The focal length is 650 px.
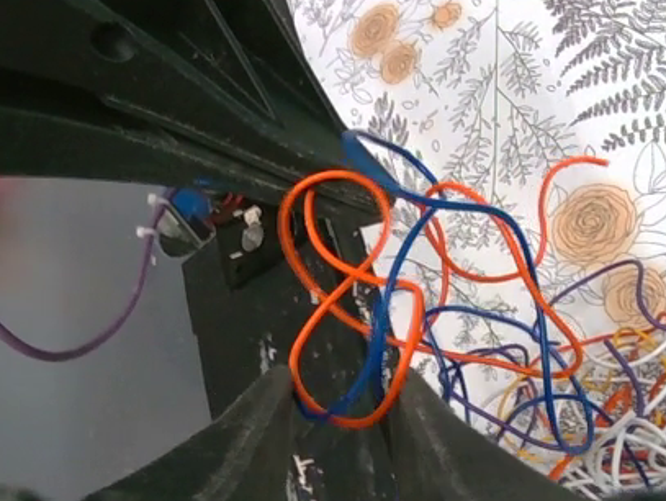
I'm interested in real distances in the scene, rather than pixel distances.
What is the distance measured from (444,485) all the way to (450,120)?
311 millimetres

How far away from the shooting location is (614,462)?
24.5 cm

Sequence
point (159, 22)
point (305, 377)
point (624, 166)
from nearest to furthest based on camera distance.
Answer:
1. point (159, 22)
2. point (624, 166)
3. point (305, 377)

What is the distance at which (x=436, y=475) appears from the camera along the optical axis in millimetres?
80

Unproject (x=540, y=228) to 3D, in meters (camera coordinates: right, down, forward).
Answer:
(0.099, -0.010, 0.307)

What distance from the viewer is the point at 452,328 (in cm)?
31.9

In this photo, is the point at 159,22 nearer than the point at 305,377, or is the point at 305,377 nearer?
the point at 159,22

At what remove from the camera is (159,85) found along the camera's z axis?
6.09 inches

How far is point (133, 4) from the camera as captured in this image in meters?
0.168

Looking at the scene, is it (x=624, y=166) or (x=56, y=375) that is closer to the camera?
(x=624, y=166)

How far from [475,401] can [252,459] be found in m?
0.226

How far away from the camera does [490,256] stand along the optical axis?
319mm

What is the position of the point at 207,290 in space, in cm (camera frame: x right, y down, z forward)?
(-8.9, 2.9, 45.9)

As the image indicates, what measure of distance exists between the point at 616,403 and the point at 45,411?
477 millimetres

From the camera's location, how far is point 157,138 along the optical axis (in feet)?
0.540

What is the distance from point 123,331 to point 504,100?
0.338m

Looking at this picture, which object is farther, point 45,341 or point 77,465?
point 45,341

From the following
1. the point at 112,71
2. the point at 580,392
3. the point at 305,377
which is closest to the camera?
the point at 112,71

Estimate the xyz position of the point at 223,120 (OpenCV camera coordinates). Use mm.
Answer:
(-27, -32, 162)

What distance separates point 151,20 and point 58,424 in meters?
0.450

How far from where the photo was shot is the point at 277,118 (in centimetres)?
16.8

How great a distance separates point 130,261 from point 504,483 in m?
0.499

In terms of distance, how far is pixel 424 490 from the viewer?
0.262 feet
